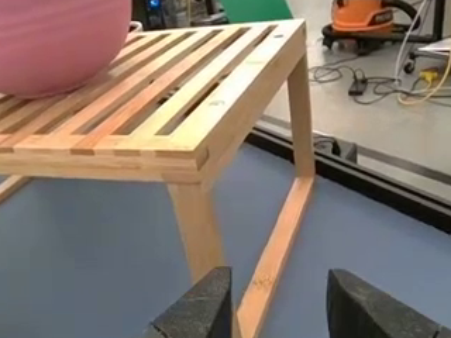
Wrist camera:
Is the red bowl @ (27, 37) neither left of the centre nor in the exact middle of the photo?
No.
In which direction, right or left, would the red bowl @ (27, 37) travel across the frame if it were brought toward the middle?
Right.
